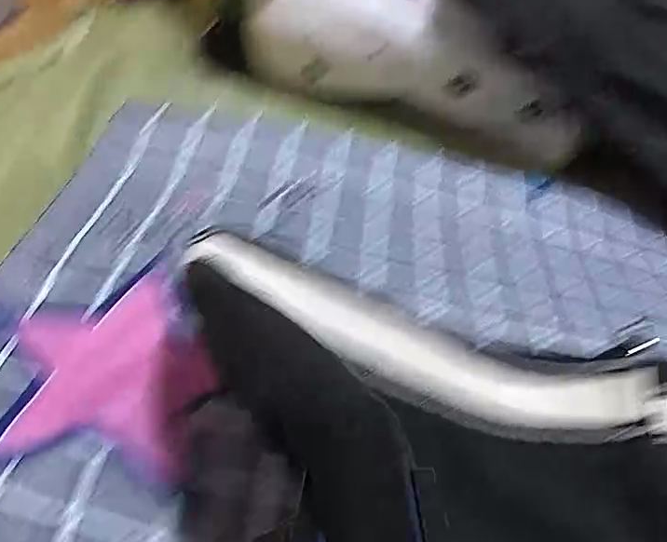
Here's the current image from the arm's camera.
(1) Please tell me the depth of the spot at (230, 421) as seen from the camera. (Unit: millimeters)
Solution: 282 millimeters.
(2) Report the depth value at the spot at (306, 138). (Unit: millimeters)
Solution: 513 millimeters.
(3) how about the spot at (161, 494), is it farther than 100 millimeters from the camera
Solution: Yes.
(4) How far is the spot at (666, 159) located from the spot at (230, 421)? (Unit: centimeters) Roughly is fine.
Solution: 50 centimeters.
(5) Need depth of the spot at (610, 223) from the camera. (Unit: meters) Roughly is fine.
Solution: 0.54 meters.
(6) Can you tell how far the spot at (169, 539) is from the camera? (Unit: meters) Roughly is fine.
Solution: 0.22 meters.
